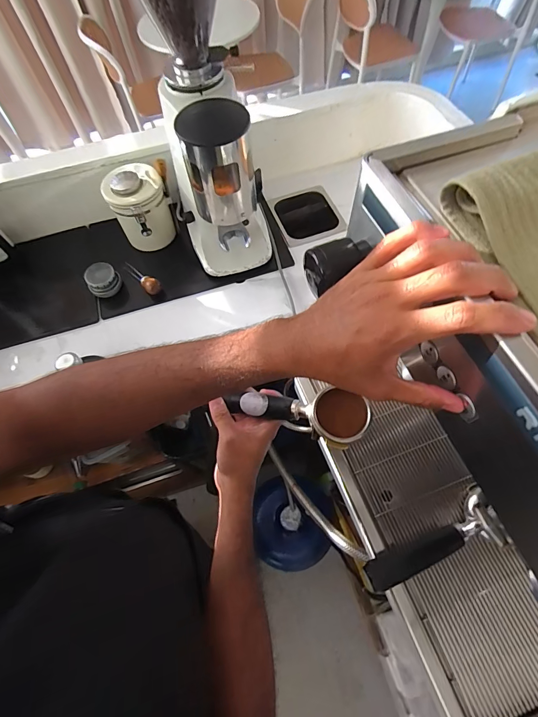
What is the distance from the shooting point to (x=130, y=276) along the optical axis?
815 mm

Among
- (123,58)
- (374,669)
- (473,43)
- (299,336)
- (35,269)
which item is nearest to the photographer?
(299,336)

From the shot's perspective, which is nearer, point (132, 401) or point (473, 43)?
point (132, 401)

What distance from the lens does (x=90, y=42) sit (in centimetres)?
127.8

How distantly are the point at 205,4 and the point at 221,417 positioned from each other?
22.51 inches

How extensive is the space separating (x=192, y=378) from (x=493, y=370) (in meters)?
0.217

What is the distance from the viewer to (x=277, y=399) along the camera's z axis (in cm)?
45.1

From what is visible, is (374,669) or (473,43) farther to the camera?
(473,43)

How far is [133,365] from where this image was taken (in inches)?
12.11

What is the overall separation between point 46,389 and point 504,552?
581 millimetres

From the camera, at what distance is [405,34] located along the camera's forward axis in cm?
200.4

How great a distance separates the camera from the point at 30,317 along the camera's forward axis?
959mm

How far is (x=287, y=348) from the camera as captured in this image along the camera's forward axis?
0.283 meters

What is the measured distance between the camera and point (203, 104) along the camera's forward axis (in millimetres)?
579

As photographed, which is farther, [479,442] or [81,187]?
[81,187]

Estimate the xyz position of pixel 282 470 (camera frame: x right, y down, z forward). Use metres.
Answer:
(0.027, 0.228, 0.731)

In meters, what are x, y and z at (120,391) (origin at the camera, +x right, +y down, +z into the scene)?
(-0.124, 0.028, 0.298)

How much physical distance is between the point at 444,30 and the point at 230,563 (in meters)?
2.736

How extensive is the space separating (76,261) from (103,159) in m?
0.272

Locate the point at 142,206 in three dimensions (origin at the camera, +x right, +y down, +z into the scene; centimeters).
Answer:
(-25.4, -30.6, 72.2)

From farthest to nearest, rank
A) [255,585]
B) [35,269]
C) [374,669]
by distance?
[374,669] → [35,269] → [255,585]

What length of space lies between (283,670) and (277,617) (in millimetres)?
142

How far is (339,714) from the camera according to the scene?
1.077 meters
